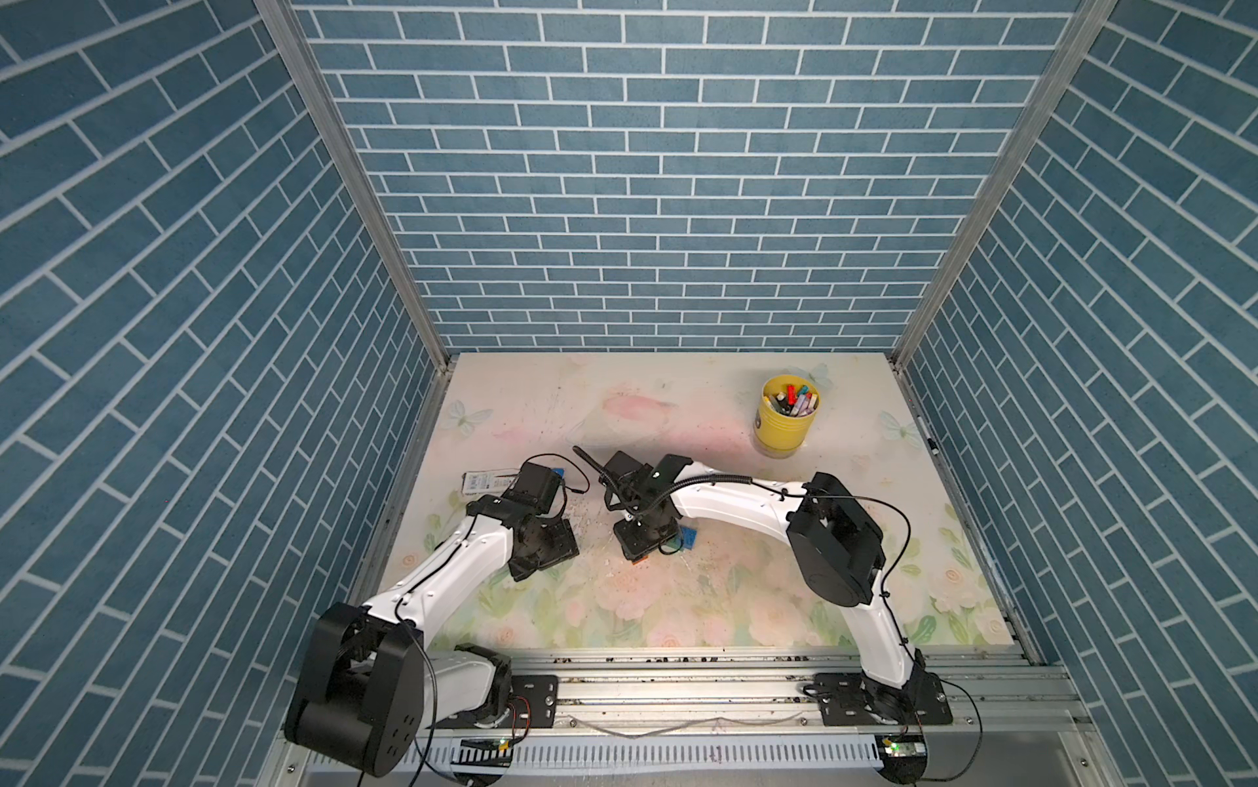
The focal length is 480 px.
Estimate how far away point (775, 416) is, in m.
0.94
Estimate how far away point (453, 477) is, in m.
1.00
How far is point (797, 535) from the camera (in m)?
0.51
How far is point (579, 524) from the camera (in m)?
0.94
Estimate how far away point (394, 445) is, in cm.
106.1
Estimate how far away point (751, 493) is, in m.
0.59
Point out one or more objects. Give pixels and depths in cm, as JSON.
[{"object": "yellow pen cup", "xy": [788, 404], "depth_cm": 100.0}]
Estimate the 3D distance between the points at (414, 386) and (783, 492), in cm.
94.2
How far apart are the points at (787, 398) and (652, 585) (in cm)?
45.6
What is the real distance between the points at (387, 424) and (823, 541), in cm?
91.8
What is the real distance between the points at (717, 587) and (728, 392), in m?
0.47
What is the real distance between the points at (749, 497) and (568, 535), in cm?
34.5
